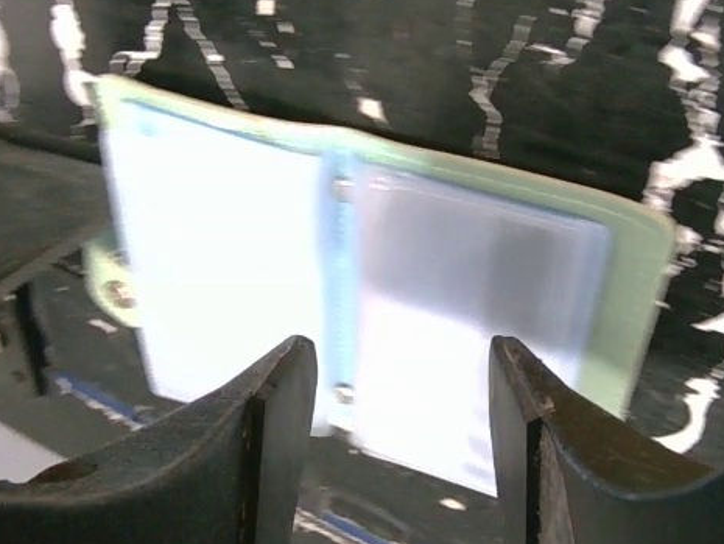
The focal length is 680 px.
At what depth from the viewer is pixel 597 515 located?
58 millimetres

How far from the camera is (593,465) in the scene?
7.4 centimetres

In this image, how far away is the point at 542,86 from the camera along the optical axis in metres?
0.139

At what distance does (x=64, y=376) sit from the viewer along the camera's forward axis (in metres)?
0.309

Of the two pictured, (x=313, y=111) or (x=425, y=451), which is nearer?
(x=313, y=111)

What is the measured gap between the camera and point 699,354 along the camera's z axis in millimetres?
151

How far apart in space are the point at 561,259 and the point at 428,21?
6.1 cm

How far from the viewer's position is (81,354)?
0.966 feet

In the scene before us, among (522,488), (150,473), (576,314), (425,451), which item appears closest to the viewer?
(150,473)

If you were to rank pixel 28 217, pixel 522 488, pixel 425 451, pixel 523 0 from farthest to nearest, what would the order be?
pixel 425 451 → pixel 28 217 → pixel 523 0 → pixel 522 488

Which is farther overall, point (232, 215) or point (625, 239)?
point (232, 215)

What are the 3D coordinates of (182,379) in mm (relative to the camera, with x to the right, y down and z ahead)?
(-59, 36, 232)

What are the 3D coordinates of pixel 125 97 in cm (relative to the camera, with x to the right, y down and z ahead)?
(-6.4, -4.7, 19.0)

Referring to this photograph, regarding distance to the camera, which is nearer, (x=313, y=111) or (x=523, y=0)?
(x=523, y=0)

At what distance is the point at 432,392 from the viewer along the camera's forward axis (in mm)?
192

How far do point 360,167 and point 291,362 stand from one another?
58 millimetres

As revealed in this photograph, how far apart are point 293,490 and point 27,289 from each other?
202 millimetres

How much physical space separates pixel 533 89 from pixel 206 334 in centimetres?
12.8

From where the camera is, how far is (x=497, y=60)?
0.463 feet

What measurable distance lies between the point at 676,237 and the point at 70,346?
9.77 inches

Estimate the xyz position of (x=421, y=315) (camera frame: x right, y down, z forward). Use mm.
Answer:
(16, 12, 180)

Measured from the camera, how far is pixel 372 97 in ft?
0.527

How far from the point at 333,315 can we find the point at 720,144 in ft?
0.363
